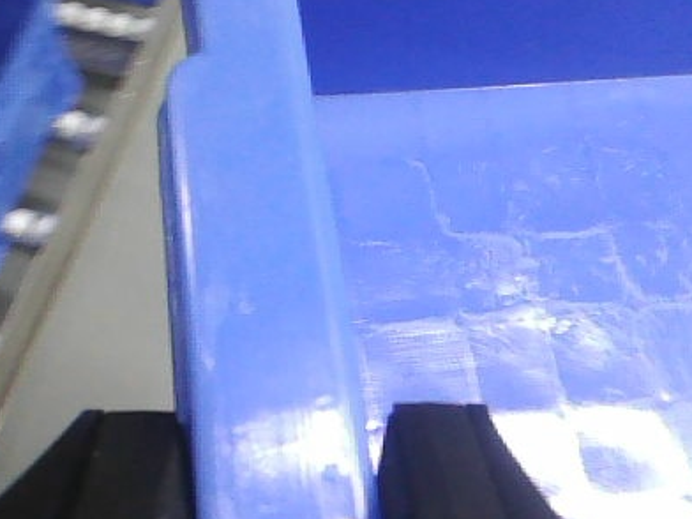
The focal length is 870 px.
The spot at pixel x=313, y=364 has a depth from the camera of 10.9 cm.
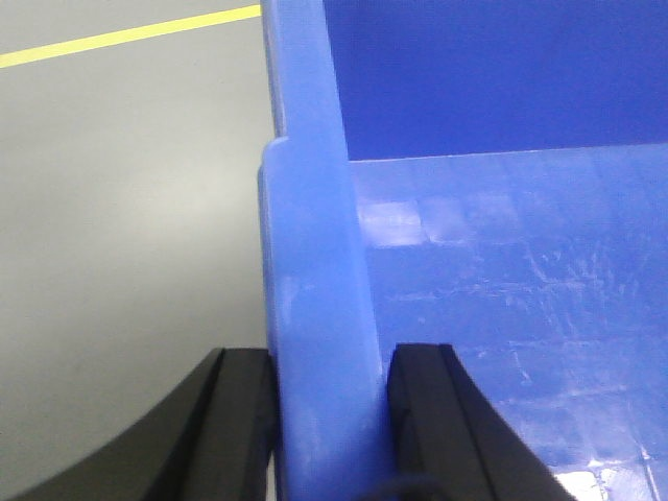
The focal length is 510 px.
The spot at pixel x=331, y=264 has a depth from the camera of 11.0 cm.
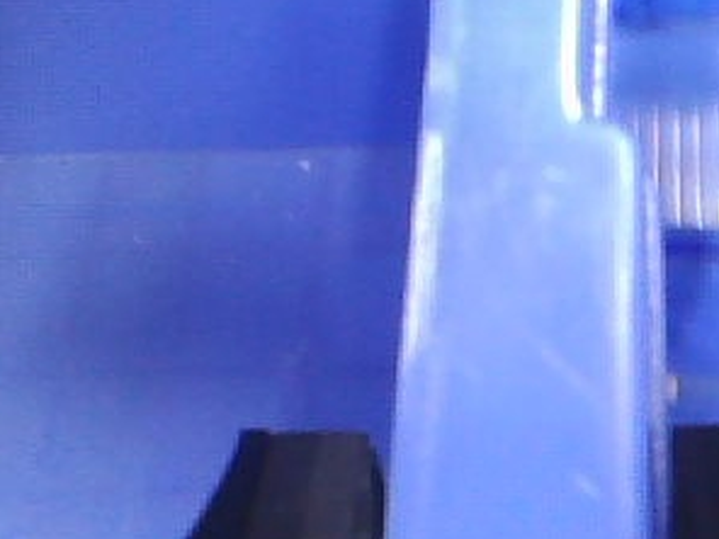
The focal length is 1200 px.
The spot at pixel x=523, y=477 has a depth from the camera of 9.5 cm.
